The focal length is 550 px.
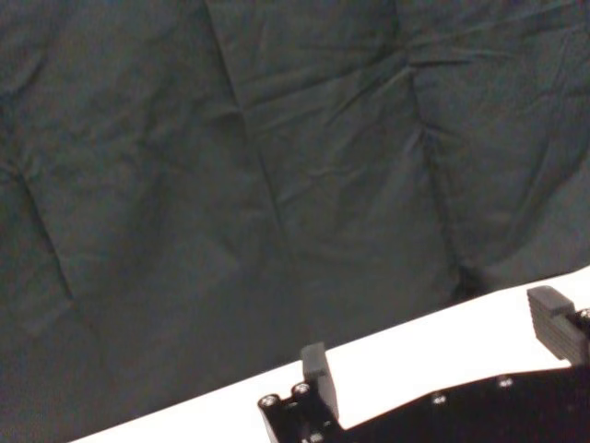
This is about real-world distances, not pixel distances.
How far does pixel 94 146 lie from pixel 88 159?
0.01 meters

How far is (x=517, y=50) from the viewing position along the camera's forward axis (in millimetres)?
531

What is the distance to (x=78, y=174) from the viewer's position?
48.6 cm

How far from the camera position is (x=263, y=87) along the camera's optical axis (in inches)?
19.58

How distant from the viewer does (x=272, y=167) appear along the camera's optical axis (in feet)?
1.70

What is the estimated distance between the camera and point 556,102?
546 mm

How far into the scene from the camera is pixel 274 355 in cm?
57.3

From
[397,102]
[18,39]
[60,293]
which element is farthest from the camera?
[397,102]

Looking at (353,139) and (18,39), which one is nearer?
(18,39)

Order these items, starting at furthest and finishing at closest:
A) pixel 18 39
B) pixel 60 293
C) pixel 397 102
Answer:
pixel 397 102 → pixel 60 293 → pixel 18 39

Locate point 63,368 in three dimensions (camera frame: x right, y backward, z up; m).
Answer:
(-0.224, -0.525, -0.128)

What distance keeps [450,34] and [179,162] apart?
282 mm

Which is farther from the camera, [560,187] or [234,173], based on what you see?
[560,187]

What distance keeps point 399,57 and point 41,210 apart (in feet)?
1.17

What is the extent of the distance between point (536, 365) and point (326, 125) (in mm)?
273

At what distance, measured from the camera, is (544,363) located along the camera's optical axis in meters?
0.44

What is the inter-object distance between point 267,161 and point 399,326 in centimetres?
22.8

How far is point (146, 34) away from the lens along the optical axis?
471 millimetres

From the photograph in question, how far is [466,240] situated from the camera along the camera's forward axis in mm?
594

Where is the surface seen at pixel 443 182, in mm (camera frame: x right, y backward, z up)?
(147, -574, 51)

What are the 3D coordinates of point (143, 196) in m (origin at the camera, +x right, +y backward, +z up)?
(-0.143, -0.502, 0.032)

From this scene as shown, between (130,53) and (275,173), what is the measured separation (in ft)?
0.53

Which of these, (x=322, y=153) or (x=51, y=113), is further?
(x=322, y=153)
